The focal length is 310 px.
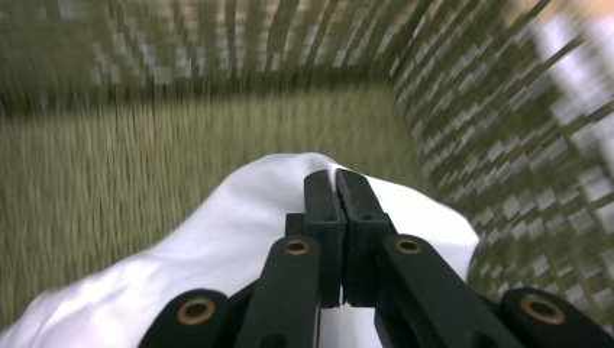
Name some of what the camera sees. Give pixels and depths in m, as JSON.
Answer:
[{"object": "basket wall", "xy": [506, 158], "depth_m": 0.147}, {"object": "cloth", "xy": [217, 239], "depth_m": 0.172}]

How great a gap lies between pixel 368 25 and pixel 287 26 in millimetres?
51

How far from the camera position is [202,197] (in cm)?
18.6

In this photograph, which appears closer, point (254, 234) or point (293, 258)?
point (293, 258)

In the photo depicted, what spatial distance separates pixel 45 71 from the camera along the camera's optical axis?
17.5 centimetres

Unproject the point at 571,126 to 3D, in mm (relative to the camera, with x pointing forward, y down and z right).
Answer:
(117, -18, 100)

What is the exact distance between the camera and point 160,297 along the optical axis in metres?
0.16

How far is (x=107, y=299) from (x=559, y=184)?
0.21m

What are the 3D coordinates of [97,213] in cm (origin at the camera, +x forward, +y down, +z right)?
(17.5, 2.3, -11.7)

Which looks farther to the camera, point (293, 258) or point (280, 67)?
point (280, 67)

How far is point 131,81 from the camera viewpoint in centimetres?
19.5

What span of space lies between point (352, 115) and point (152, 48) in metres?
0.13

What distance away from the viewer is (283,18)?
0.18 metres

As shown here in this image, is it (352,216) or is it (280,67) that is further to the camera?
(280,67)

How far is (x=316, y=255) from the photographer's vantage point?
0.07 metres

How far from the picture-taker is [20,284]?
15.9cm

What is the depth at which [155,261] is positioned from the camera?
165mm

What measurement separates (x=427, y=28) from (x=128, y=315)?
0.23 metres
